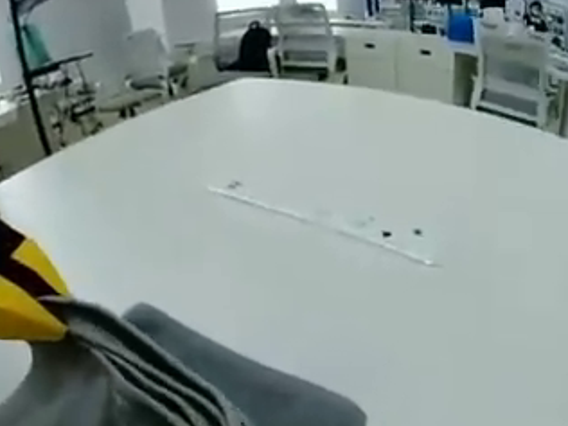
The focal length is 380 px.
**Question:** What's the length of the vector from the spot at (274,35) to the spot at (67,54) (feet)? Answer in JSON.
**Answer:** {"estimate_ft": 9.2}

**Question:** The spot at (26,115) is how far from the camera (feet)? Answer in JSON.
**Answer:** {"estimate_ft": 6.3}

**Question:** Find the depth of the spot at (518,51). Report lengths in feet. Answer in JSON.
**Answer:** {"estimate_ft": 6.4}

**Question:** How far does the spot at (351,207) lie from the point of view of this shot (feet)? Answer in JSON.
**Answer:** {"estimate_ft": 1.4}

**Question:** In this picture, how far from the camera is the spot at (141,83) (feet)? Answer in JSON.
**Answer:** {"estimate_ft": 10.8}

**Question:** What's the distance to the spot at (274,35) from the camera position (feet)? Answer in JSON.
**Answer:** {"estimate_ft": 9.8}

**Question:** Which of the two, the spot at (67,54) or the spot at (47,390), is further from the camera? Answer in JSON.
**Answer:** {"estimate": "spot at (67,54)"}

